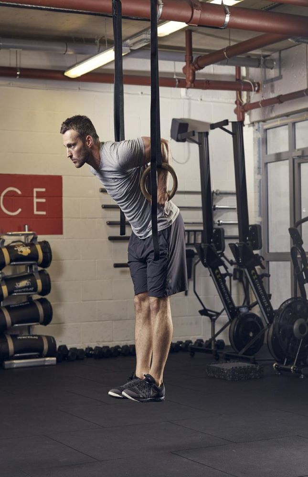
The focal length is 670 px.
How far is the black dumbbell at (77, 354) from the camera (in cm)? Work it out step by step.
Endpoints: (68, 354), (84, 354)
Real size ≈ 17.1 cm
Size in the image = 84 − 68 = 16 px
Depth = focal length × real size ÷ size in the image = 670 × 17.1 ÷ 16 = 716.1 cm
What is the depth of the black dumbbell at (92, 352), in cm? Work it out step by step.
Endpoints: (84, 352), (103, 353)
Real size ≈ 19.6 cm
Size in the image = √((103 − 84)² + (353 − 352)²) = 19 px
Depth = focal length × real size ÷ size in the image = 670 × 19.6 ÷ 19 = 691.2 cm
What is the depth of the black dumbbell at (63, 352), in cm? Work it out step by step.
Endpoints: (63, 344), (61, 362)
Real size ≈ 18.2 cm
Size in the image = √((63 − 61)² + (362 − 344)²) = 18 px
Depth = focal length × real size ÷ size in the image = 670 × 18.2 ÷ 18 = 677.4 cm
